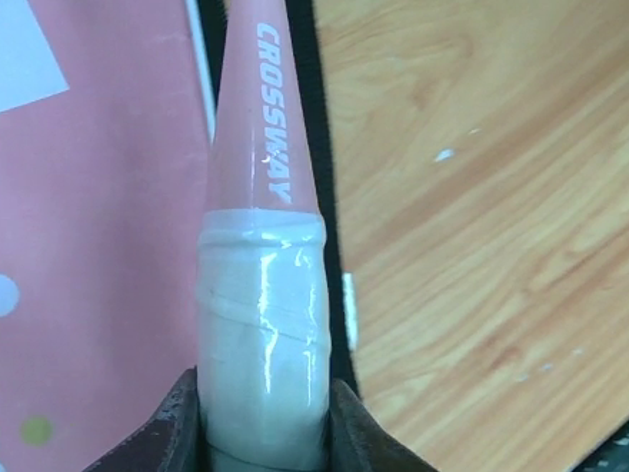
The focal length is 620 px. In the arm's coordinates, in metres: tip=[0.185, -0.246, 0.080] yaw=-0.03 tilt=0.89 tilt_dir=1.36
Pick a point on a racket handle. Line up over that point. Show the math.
Racket handle: at (266, 305)
Going straight down, the gripper lands at: (269, 390)
Gap right in the picture: about -0.008 m
Gap up in the picture: about 0.021 m
Picture right, in the arm's axes = (cos(yaw), sin(yaw)) = (cos(-0.03), sin(-0.03)) = (1.000, -0.030)
Picture up, in the arm's axes = (-sin(yaw), cos(yaw)) = (0.030, 1.000)
Move = gap right * picture right + gap up * picture up = -0.008 * (1.000, -0.030) + 0.021 * (0.030, 1.000) = (-0.007, 0.021) m
Target = tip + move = (0.185, -0.246) + (-0.007, 0.021) = (0.178, -0.225) m
Length of the move = sqrt((-0.007)^2 + 0.021^2) = 0.022 m
Lined up before moving (within 0.02 m)? 0.022 >= 0.02, so no
